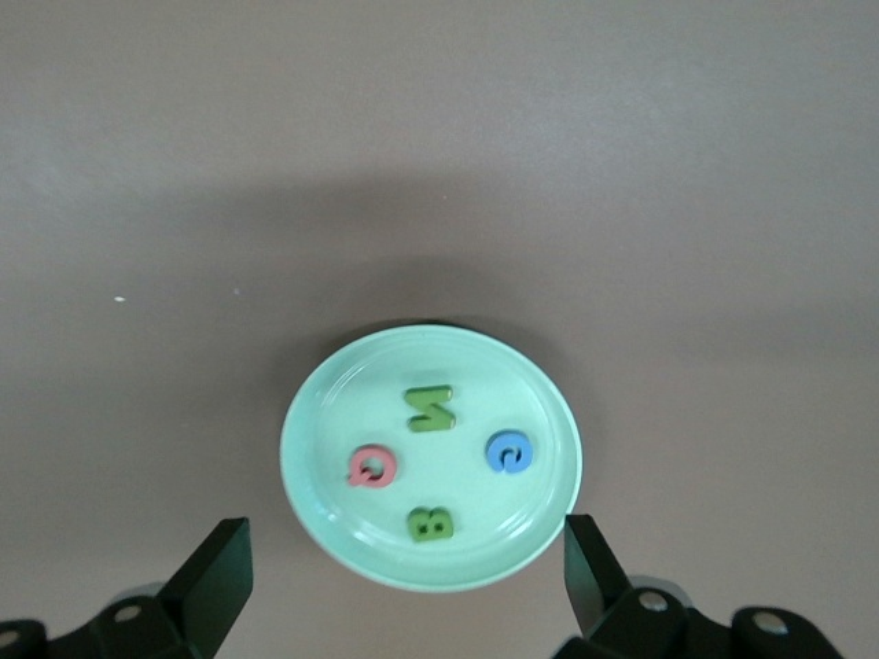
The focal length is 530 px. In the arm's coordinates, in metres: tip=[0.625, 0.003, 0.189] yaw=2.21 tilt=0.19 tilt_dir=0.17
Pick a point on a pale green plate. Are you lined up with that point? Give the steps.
Pale green plate: at (342, 412)
Spot straight below the gripper: (446, 344)
Error right in the picture ≈ -0.071 m
Error up in the picture ≈ -0.051 m
Picture right, in the arm's axes = (cos(yaw), sin(yaw)) = (cos(2.21), sin(2.21)) = (-0.597, 0.803)
Picture up, in the arm's axes = (-sin(yaw), cos(yaw)) = (-0.803, -0.597)
Move = error right × picture right + error up × picture up = -0.071 × (-0.597, 0.803) + (-0.051) × (-0.803, -0.597) = (0.083, -0.027) m
New position = tip + move = (0.625, 0.003) + (0.083, -0.027) = (0.708, -0.024) m
Distance to move = √(0.083² + (-0.027)²) = 0.087 m
Lined up (within 0.02 m)? 0.087 ≥ 0.02, so no
